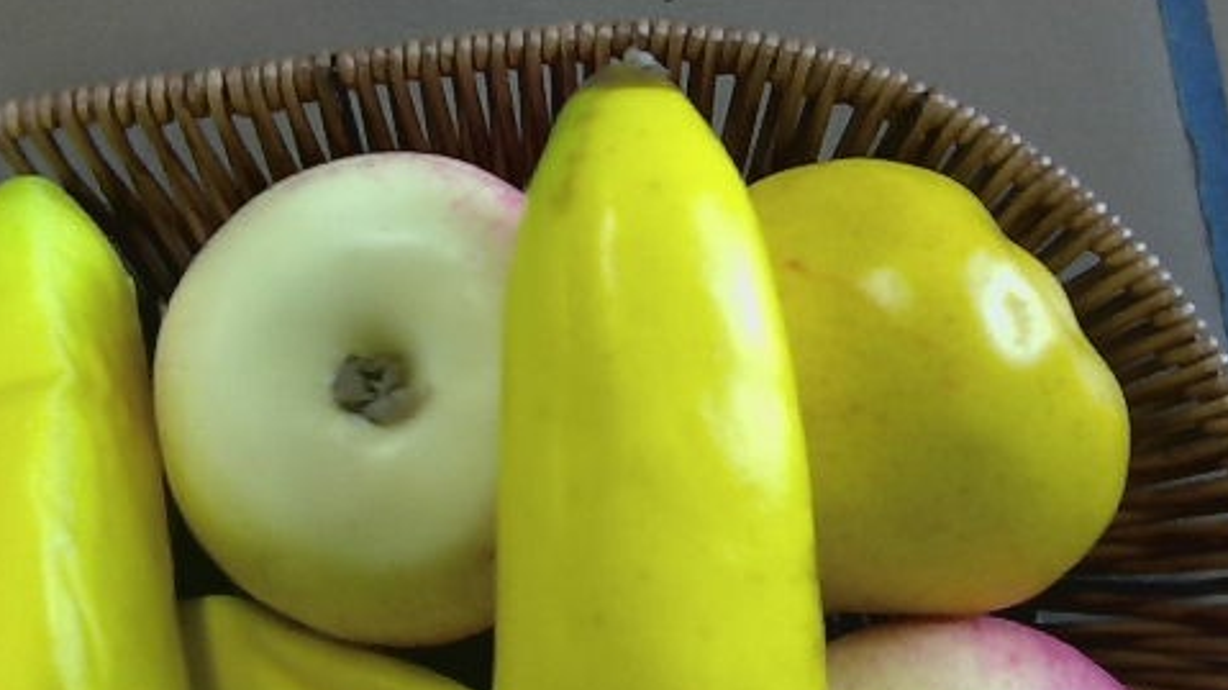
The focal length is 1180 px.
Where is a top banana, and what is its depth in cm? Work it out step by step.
Position in the image: (660, 611)
Edges: (503, 475), (806, 475)
Size in the image = 806 - 503 = 303 px
Actual size ≈ 3.7 cm
Distance from the camera = focal length × actual size / size in the image = 1180 × 3.7 / 303 = 14.4 cm
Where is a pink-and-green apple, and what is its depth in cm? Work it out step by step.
Position in the image: (329, 347)
Edges: (314, 628), (347, 157)
Size in the image = √((347 - 314)² + (628 - 157)²) = 472 px
Actual size ≈ 7.3 cm
Distance from the camera = focal length × actual size / size in the image = 1180 × 7.3 / 472 = 18.2 cm
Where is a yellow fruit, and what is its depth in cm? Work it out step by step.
Position in the image: (967, 424)
Edges: (914, 167), (994, 609)
Size in the image = √((994 - 914)² + (609 - 167)²) = 449 px
Actual size ≈ 6.9 cm
Distance from the camera = focal length × actual size / size in the image = 1180 × 6.9 / 449 = 18.1 cm
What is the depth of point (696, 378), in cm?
14.0
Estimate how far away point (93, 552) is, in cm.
16.3
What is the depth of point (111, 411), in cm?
18.2
